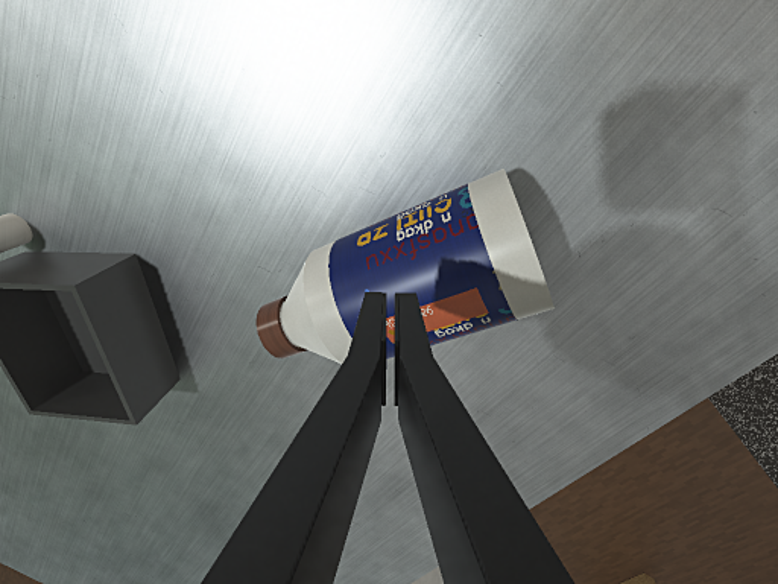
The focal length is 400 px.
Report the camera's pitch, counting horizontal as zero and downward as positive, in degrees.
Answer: roughly 61 deg
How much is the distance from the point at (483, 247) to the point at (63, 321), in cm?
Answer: roughly 28.8cm
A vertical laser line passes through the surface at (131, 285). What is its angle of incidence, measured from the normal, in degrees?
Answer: roughly 90 deg
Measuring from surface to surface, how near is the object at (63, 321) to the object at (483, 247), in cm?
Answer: roughly 9.2cm
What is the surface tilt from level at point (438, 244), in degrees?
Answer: roughly 40 deg
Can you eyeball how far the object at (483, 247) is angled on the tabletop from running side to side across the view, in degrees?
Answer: roughly 26 deg
